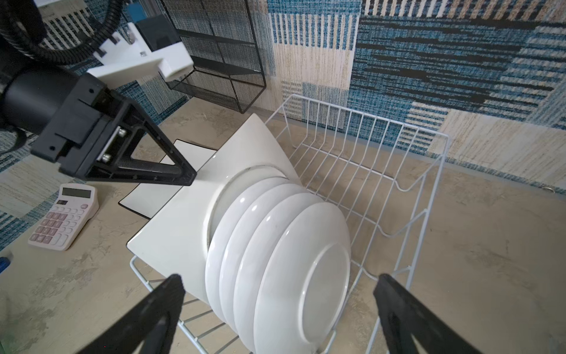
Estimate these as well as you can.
lens-to-spot at (97, 312) distance	364 millimeters
spatial distance the round plates at (291, 260) to the calculator at (64, 217)	598 millimeters
closest between the spot at (215, 274) and the calculator at (64, 217)	the spot at (215, 274)
distance between the spot at (215, 274) and the spot at (476, 160)	572 millimeters
the round plates at (291, 260) z-depth	207 millimeters
3D dist the spot at (97, 312) to the spot at (405, 84)	731 millimeters
viewer distance to the spot at (277, 262)	201 millimeters
